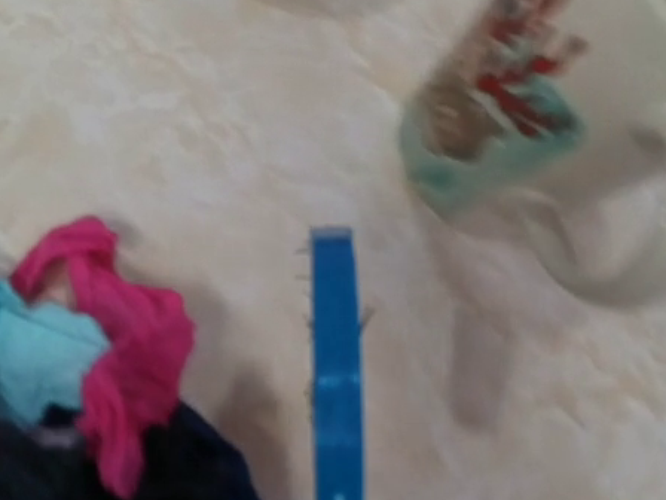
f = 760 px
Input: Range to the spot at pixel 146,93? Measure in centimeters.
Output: 26.3
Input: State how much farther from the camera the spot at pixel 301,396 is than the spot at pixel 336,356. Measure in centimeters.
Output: 13.5
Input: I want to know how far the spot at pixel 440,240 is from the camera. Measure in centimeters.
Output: 29.4
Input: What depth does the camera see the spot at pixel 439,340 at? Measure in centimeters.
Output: 28.0
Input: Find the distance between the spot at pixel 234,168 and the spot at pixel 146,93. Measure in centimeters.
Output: 4.2
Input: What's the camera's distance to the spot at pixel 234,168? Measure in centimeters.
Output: 26.8
